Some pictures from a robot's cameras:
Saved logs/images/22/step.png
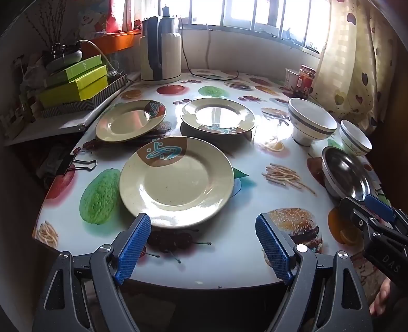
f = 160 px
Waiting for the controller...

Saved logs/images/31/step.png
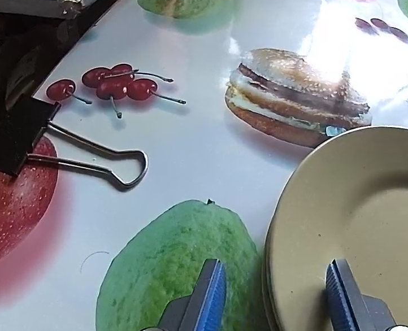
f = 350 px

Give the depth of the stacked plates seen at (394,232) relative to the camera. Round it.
The camera is 13 cm from the stacked plates seen at (394,232).
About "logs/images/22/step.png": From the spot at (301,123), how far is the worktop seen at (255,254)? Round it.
Straight line: 23 cm.
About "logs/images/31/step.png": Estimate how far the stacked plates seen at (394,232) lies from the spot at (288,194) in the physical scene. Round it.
6 cm or so.
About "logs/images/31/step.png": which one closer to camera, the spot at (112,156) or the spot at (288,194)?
The spot at (288,194) is in front.
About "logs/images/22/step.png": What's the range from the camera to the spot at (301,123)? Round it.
Its depth is about 24 cm.
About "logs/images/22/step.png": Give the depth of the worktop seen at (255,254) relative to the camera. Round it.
It's roughly 15 cm from the lens.
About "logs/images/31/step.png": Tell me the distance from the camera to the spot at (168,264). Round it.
I'd say 15 cm.
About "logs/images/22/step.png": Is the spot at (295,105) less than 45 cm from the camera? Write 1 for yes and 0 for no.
1
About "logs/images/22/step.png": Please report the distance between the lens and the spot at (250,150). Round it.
I'd estimate 26 cm.
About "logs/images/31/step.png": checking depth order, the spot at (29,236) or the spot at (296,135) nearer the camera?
The spot at (29,236) is closest.
